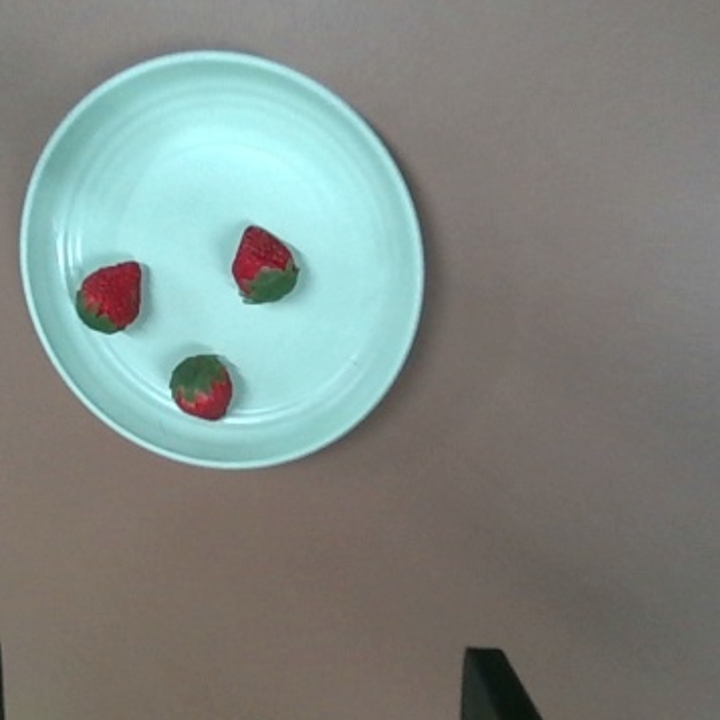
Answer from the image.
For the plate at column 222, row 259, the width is 0.198 meters.
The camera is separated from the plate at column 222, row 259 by 0.392 meters.
